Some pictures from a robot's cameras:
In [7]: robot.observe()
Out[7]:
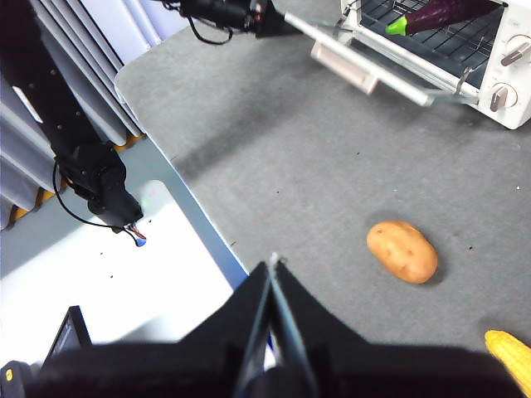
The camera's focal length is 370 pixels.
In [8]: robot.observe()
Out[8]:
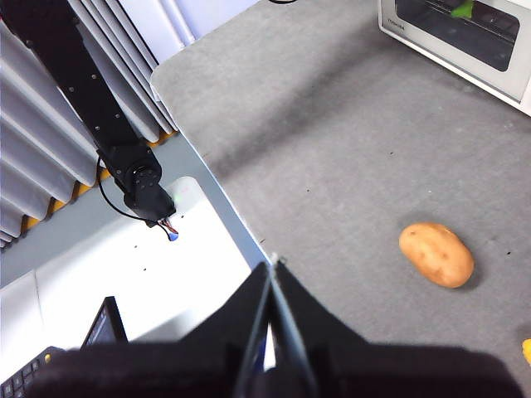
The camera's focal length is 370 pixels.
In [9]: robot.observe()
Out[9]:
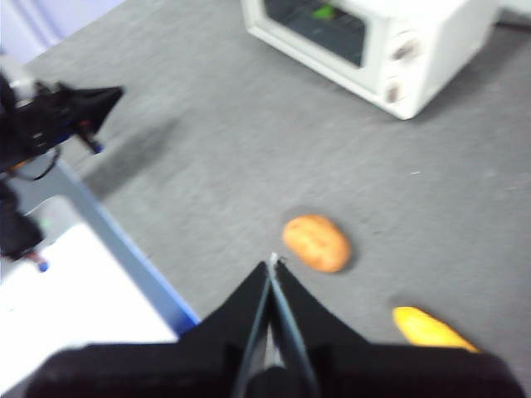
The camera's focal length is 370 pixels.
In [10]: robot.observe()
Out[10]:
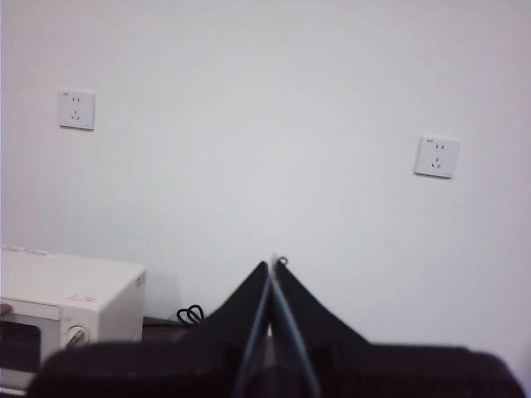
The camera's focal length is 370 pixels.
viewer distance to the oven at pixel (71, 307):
60.4 cm
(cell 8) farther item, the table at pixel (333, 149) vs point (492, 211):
The table at pixel (333, 149)
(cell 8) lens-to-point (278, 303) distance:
10.3 cm
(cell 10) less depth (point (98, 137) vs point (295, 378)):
Point (295, 378)
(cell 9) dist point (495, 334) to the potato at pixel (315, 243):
23.9 cm
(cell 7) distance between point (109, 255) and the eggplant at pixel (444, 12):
62.0 cm
